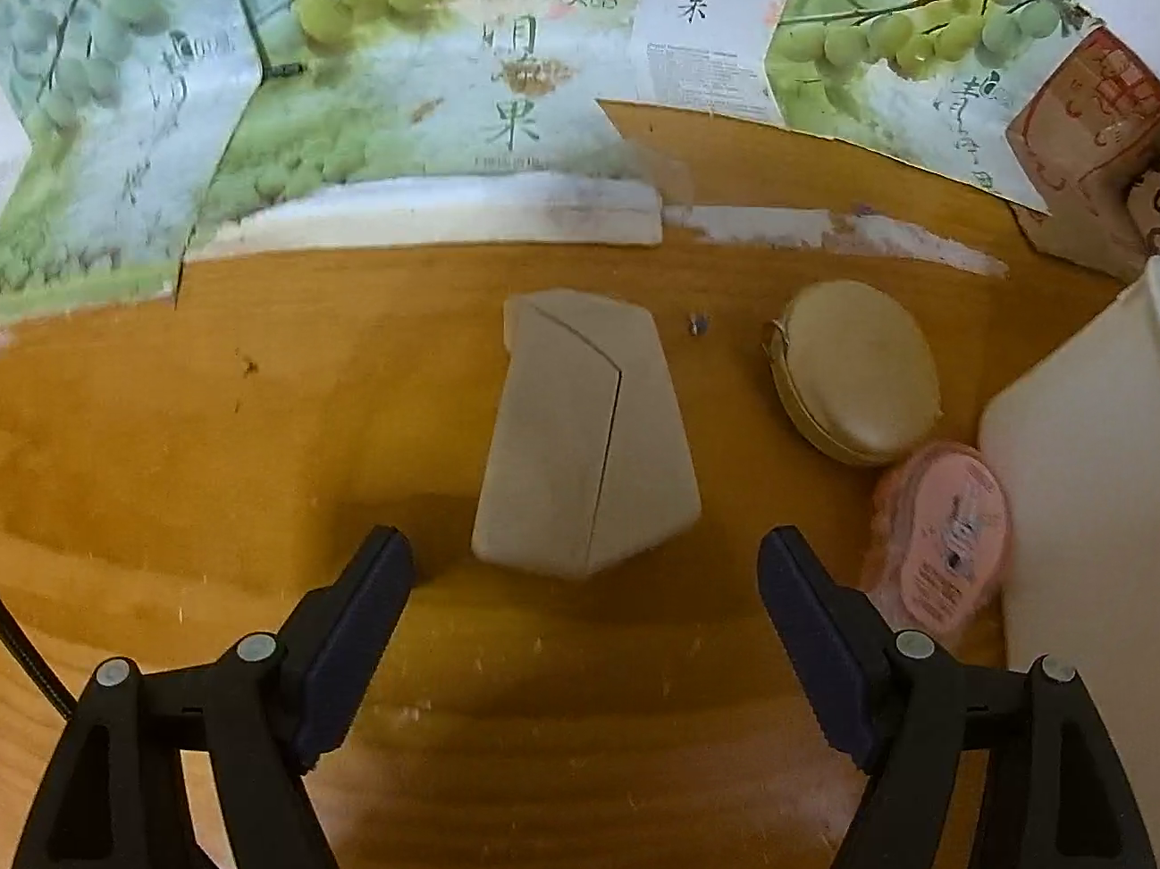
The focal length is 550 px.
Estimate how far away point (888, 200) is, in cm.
18.0
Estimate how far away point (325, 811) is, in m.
0.093
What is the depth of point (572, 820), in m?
0.100
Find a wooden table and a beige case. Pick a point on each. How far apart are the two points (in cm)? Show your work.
Wooden table: pixel (131, 419), depth ≈ 12.2 cm
Beige case: pixel (583, 437), depth ≈ 10.9 cm
Difference across the image ≈ 13.2 cm
Depth difference = 12.2 - 10.9 = 1.3 cm
Total distance = √(difference across the image² + depth difference²) = √(13.2² + 1.3²) = 13.3 cm
